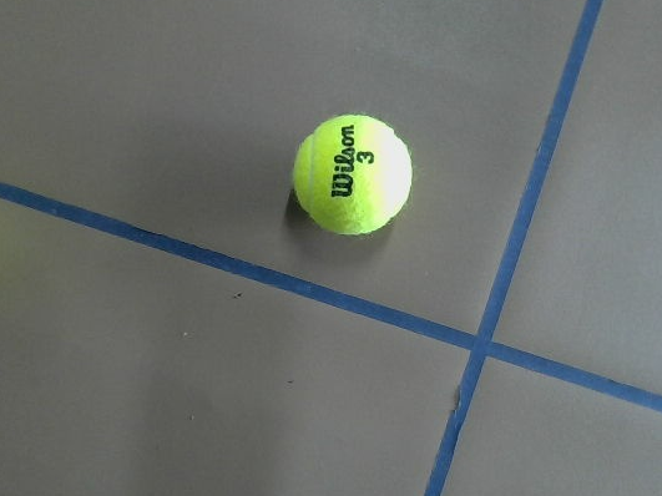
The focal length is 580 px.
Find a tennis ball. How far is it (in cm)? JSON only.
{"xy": [352, 172], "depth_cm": 30.7}
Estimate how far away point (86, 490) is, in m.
0.371
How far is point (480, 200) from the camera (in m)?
0.370
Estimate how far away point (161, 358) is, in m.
0.371
